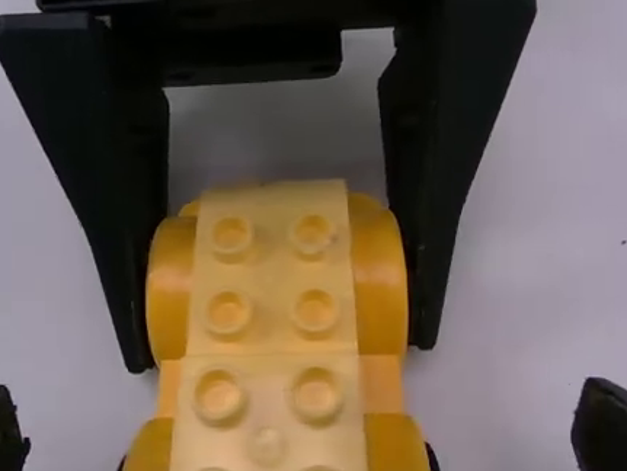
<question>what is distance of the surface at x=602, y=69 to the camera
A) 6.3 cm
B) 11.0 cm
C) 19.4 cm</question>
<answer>C</answer>
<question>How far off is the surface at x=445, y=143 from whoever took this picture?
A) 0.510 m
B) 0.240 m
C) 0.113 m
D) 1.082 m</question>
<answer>C</answer>
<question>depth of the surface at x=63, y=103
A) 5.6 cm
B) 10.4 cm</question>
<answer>B</answer>
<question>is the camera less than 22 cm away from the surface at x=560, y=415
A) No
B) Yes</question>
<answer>B</answer>
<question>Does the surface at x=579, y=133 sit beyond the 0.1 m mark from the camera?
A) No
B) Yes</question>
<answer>B</answer>
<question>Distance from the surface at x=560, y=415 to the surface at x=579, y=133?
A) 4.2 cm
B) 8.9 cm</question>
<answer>B</answer>
